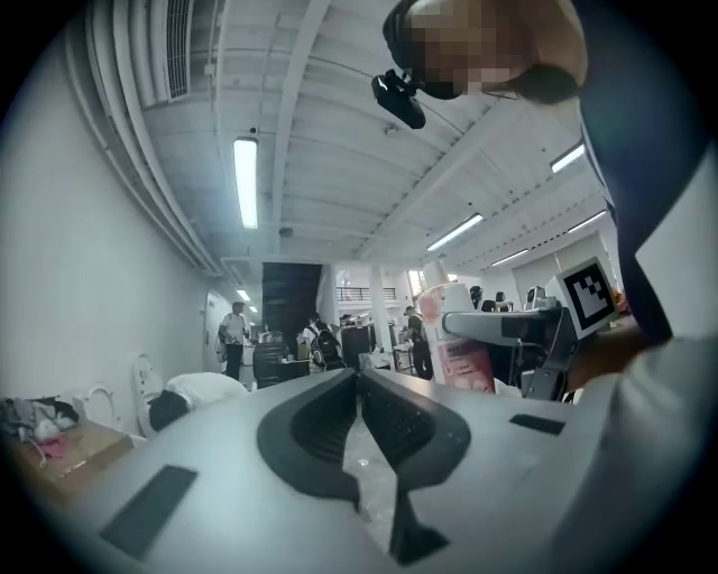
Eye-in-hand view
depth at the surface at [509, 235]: 3.451 m.
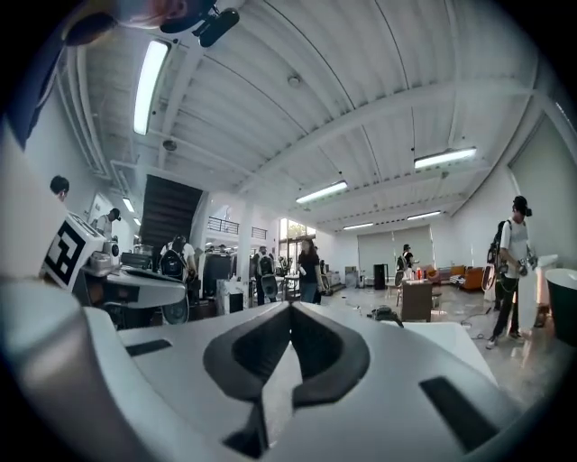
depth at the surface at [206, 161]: 2.177 m.
